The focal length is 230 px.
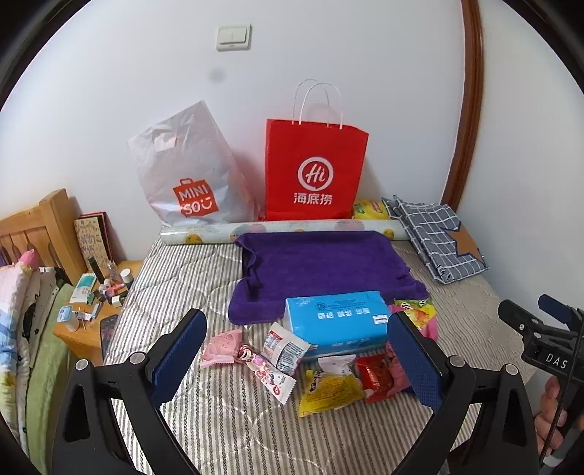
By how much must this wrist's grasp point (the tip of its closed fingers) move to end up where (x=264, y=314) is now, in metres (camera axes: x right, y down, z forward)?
(-0.050, 0.068, 0.209)

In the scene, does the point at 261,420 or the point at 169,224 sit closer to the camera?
the point at 261,420

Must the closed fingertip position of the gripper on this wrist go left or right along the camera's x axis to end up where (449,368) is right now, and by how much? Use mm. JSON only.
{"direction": "right", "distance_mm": 58}

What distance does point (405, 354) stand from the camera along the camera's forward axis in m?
0.087

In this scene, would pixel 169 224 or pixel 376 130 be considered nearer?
pixel 169 224

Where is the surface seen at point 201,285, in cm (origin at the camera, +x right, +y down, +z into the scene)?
(-18.2, 7.1, 40.0)

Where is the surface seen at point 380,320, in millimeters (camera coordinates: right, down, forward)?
(121, 104, 296)

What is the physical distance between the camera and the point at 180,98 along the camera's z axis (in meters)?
0.439

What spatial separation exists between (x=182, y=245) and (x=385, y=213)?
1.896 feet

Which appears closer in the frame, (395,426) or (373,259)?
(395,426)

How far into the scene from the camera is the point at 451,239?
1.863ft

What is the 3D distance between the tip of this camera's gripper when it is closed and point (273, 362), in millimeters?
175

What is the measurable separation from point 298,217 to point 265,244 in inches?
4.90

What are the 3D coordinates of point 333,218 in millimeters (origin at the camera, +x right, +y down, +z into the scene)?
(97, -79, 584)

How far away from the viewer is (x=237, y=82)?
44.8 centimetres

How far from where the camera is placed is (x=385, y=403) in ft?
0.792

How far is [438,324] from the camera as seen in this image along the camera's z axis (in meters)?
0.360

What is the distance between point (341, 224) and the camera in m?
0.543

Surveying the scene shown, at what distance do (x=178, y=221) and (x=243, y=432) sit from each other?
454mm

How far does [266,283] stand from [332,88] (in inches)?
20.88

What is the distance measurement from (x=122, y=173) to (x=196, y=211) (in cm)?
34.6

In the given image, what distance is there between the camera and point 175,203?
0.458 metres

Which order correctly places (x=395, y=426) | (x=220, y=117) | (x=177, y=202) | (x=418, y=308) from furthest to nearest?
1. (x=220, y=117)
2. (x=177, y=202)
3. (x=418, y=308)
4. (x=395, y=426)

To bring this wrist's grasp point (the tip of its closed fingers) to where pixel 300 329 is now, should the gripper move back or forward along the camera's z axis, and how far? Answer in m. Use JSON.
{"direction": "forward", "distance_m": 0.148}

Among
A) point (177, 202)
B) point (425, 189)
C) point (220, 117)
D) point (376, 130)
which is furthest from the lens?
point (425, 189)

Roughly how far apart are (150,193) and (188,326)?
0.482 metres

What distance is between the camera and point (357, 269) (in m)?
0.471
